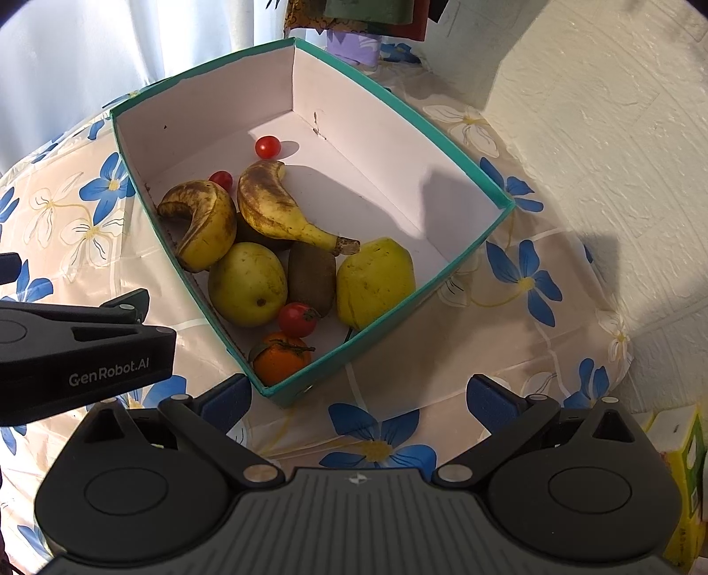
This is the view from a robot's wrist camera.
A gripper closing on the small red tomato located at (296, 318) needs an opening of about 2.7 centimetres.
